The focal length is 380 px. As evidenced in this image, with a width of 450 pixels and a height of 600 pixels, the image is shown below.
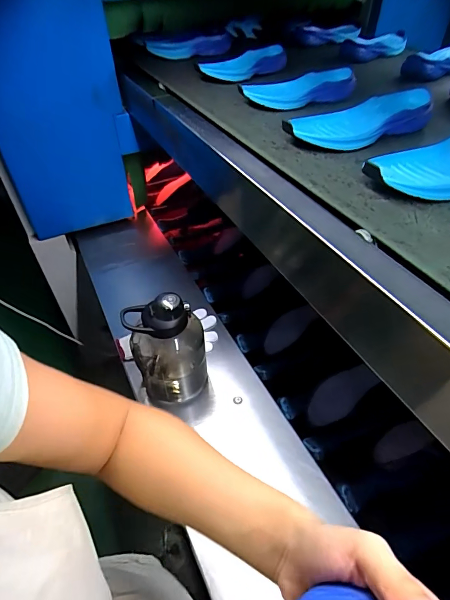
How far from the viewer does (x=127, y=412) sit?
0.328 m

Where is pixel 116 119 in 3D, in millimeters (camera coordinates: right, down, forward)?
(-275, -458, 954)

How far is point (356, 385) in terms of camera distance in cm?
75.3

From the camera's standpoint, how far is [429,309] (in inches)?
12.77

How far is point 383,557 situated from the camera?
19.3 cm

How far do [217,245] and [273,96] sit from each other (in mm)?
447

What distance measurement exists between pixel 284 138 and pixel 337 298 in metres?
0.313

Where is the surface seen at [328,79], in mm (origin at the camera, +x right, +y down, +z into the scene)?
(201, -428, 730)

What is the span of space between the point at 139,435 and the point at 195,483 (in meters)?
0.061

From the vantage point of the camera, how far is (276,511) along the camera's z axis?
0.254m

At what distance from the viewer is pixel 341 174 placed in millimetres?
517

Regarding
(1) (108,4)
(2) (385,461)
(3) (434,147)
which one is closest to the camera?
(3) (434,147)

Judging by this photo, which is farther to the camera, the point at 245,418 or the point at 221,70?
the point at 221,70

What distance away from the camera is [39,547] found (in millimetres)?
200

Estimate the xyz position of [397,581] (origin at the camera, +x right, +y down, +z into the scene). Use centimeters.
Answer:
(8.1, 13.3, 17.8)

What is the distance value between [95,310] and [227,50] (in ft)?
2.841

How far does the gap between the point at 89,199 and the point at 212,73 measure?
25.86 inches

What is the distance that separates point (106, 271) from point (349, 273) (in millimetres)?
624

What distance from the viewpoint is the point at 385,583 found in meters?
0.179

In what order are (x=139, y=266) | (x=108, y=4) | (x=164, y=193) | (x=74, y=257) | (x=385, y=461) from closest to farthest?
(x=385, y=461), (x=108, y=4), (x=139, y=266), (x=74, y=257), (x=164, y=193)

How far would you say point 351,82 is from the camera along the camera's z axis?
29.06 inches

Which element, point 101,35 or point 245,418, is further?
point 101,35

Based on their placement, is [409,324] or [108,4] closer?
[409,324]
